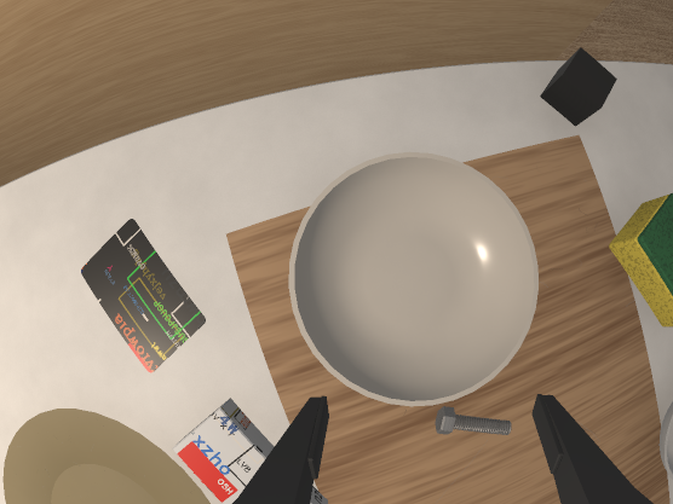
How much further from the lens than the box at (234, 457) is the card at (142, 296)? The card at (142, 296) is 0.036 m farther back.
Work out how far the block at (579, 87) is from the camera's viewpoint. Roughly 0.233 m from the viewpoint.
Please tell me the depth of the sponge at (668, 261) as seen from the camera. Depth: 0.214 m.
0.6 m: is pixel (591, 340) farther than that from the camera? (Y/N) N
Please give distance of the plate at (98, 491) from the sponge at (668, 261). Around 0.425 m.
Is the plate at (98, 491) less than 0.13 m away from where the picture was taken? (Y/N) N
